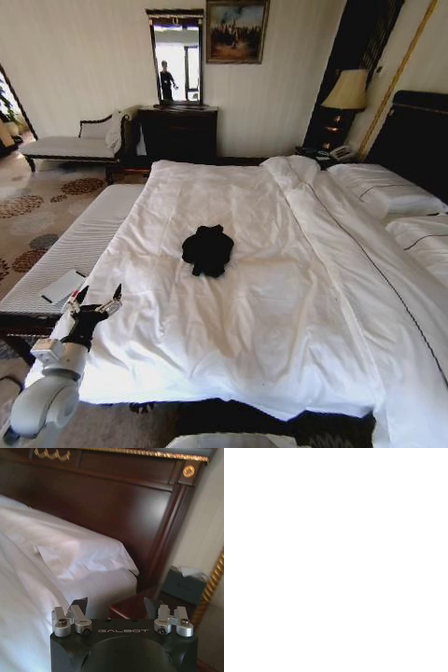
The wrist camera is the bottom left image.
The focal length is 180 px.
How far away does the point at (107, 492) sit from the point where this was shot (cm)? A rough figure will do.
100

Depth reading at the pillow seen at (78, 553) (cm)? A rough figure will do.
59

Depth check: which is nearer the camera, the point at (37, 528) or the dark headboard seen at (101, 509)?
point at (37, 528)

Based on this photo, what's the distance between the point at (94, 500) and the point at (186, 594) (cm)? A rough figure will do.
70

